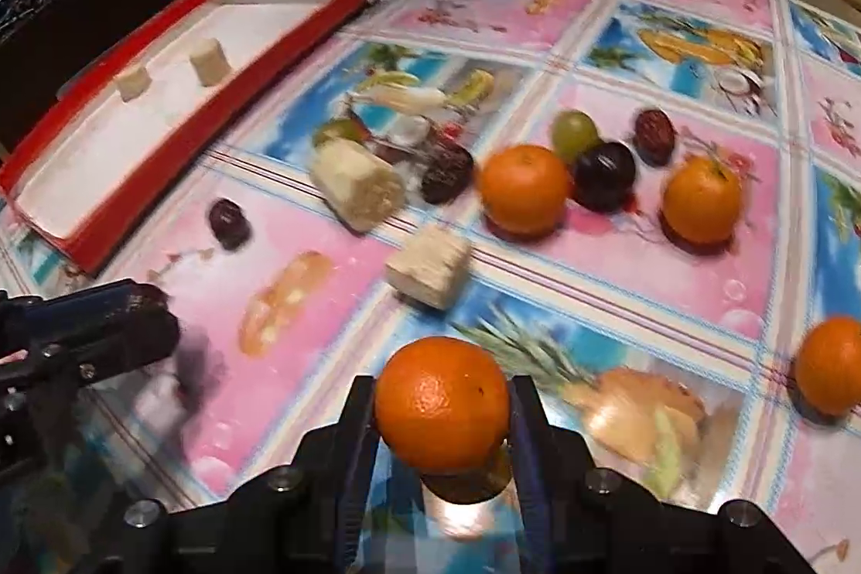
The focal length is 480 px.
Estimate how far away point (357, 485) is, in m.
0.081
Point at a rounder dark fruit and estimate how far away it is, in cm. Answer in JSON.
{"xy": [227, 220], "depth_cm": 20.1}
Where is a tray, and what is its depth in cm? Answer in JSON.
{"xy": [98, 158], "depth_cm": 27.7}
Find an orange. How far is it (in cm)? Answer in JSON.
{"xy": [442, 395], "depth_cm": 10.0}
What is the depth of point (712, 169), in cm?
16.2
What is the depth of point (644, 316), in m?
0.165
